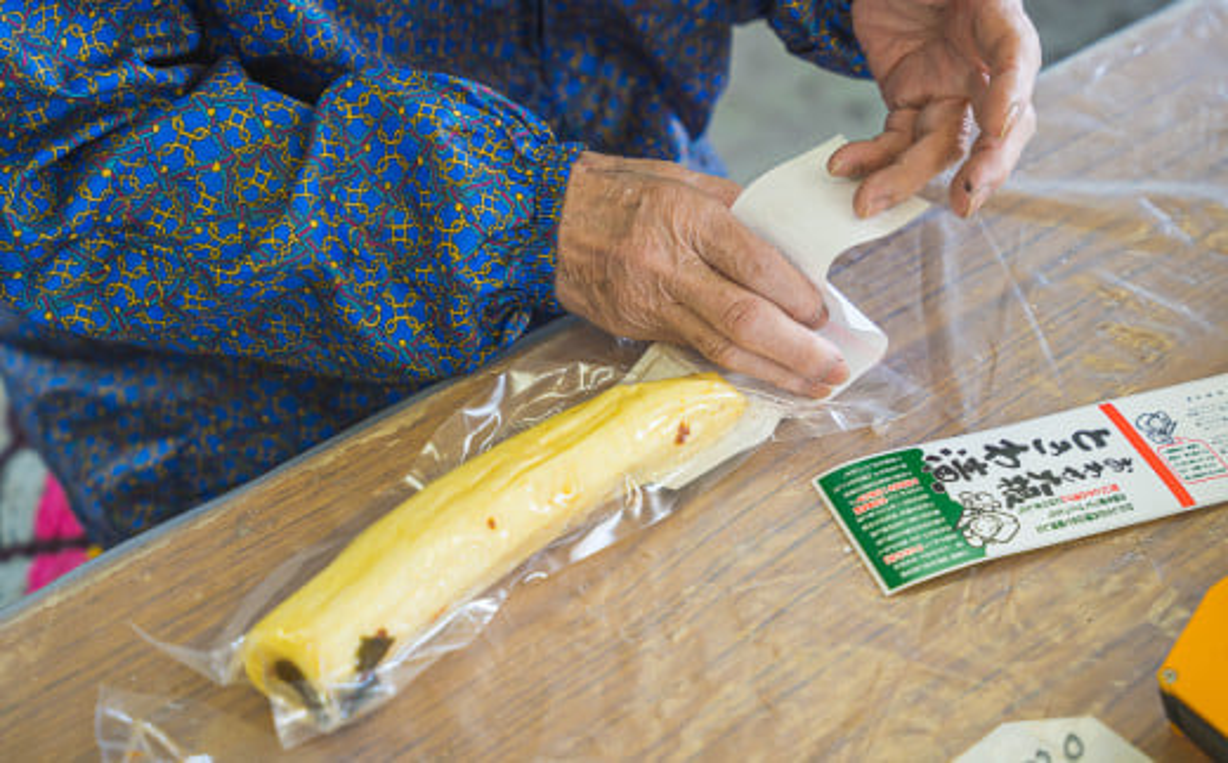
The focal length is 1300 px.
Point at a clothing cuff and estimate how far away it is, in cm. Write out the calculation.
Pixel: (549, 225)
Edges: (537, 310), (560, 142)
Size in pixels = √((560 - 537)² + (310 - 142)²) = 170 px
Actual size ≈ 6.6 cm
Distance = focal length × actual size / size in pixels = 1300 × 6.6 / 170 = 50.5 cm
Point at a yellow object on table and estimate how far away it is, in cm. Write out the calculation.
Pixel: (473, 535)
Edges: (256, 681), (714, 374)
Size in pixels = √((714 - 256)² + (681 - 374)²) = 551 px
Actual size ≈ 19.0 cm
Distance = focal length × actual size / size in pixels = 1300 × 19.0 / 551 = 44.8 cm
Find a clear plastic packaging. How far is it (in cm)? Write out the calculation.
Pixel: (504, 523)
Edges: (135, 728), (893, 374)
Size in pixels = √((893 - 135)² + (728 - 374)²) = 837 px
Actual size ≈ 29.4 cm
Distance = focal length × actual size / size in pixels = 1300 × 29.4 / 837 = 45.7 cm
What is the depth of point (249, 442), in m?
0.563
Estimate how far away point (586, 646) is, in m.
0.438
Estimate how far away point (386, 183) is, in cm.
48.3
